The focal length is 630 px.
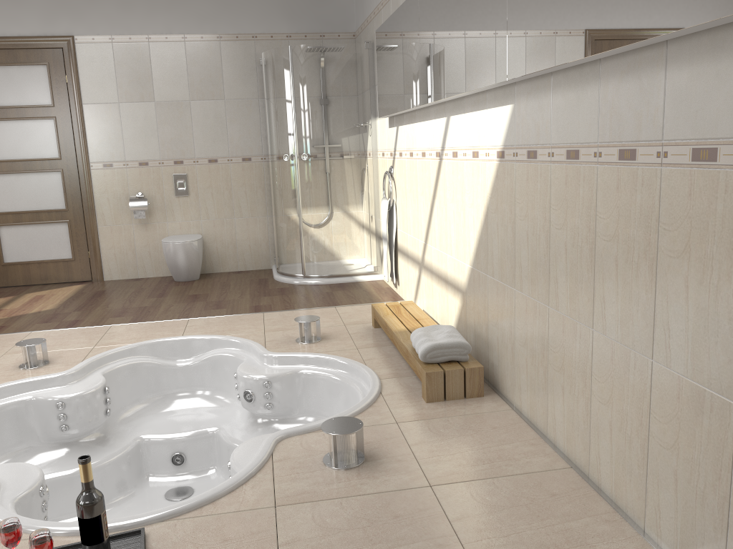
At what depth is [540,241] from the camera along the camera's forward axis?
2286mm

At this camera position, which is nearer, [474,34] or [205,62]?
[474,34]

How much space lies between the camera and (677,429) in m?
1.59

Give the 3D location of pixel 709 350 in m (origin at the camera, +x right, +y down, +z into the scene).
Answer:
(0.78, 0.17, 1.45)

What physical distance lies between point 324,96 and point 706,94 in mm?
3893

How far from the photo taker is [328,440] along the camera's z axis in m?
2.41

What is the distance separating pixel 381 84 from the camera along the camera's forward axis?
14.5ft

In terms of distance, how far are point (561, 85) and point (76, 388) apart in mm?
2680

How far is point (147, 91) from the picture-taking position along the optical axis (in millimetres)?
5580

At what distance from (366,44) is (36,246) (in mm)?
3413

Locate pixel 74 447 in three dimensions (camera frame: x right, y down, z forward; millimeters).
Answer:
(-1488, 885, 3238)

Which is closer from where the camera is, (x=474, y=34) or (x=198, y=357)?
(x=474, y=34)

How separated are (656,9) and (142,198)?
5.07 meters

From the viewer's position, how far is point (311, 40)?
5738 mm

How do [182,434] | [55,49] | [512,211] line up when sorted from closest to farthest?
[512,211]
[182,434]
[55,49]

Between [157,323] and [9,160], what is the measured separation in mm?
2493

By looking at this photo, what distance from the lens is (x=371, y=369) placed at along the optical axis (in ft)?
10.2

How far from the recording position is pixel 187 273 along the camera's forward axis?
5.55 m

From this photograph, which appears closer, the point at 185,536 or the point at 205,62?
the point at 185,536

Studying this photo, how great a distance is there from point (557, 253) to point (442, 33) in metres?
1.35

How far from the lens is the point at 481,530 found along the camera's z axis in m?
1.81

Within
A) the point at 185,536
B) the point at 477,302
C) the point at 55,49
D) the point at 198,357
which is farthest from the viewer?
the point at 55,49

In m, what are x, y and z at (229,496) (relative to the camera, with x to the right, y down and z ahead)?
(-0.44, 0.72, 2.05)
